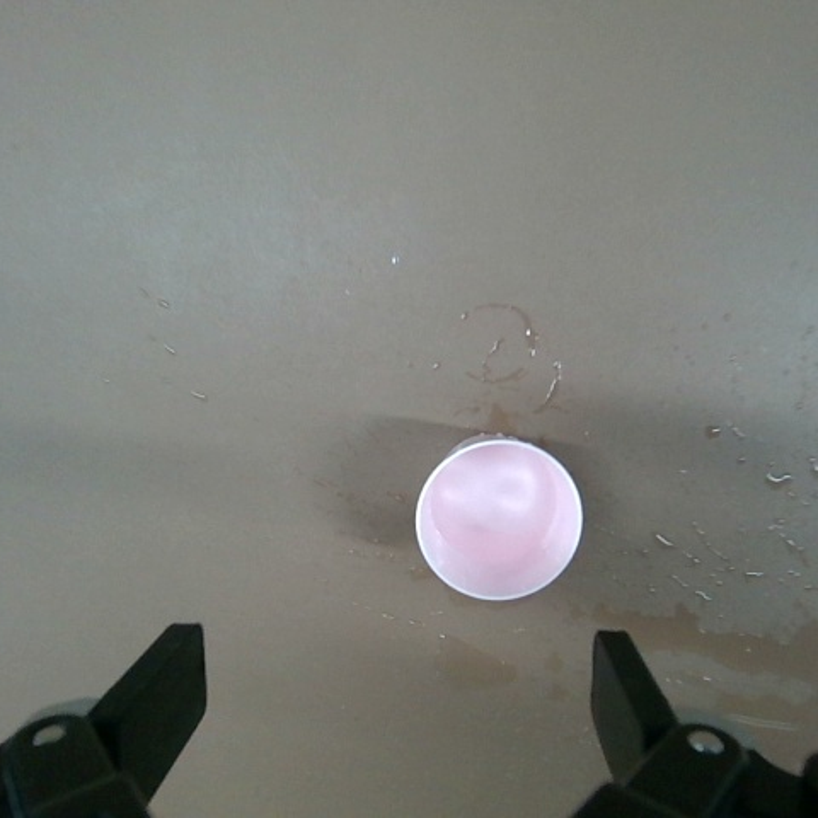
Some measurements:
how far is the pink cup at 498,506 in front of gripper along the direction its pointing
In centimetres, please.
Looks like 20.8cm.
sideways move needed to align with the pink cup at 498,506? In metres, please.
Approximately 0.042m to the right.
